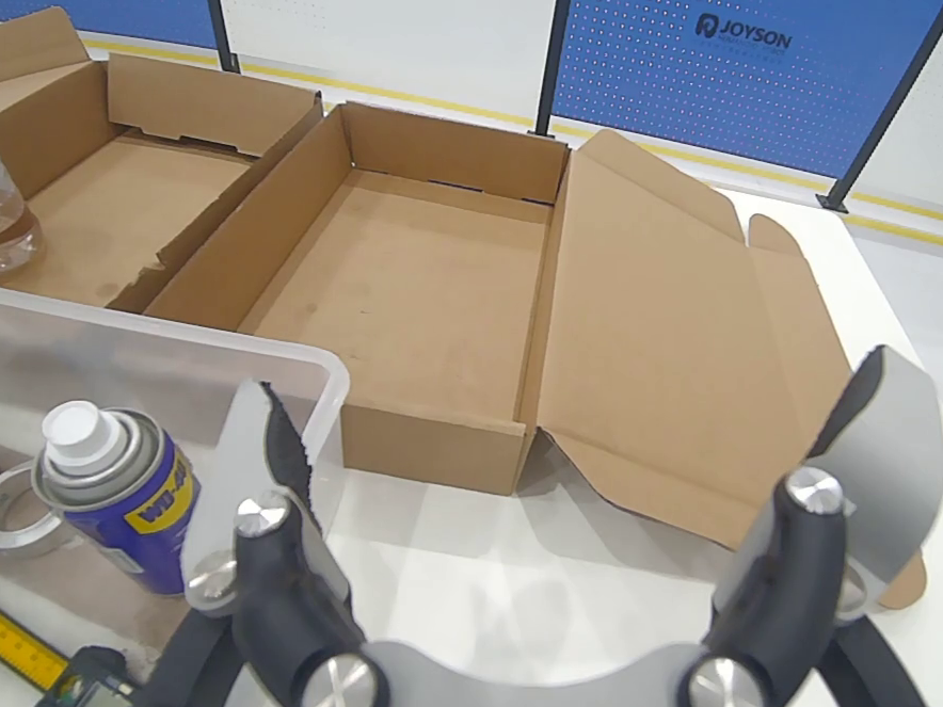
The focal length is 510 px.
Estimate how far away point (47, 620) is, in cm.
21.6
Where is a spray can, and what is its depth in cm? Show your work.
Location: (110, 470)
Edge pixels: (86, 536), (170, 438)
Size in the image = sqrt((170 - 86)**2 + (536 - 438)**2) = 129 px
Real size ~ 4.4 cm
Depth = focal length * real size / size in the image = 510 * 4.4 / 129 = 17.4 cm
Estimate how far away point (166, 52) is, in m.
2.29
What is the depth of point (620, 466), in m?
0.26
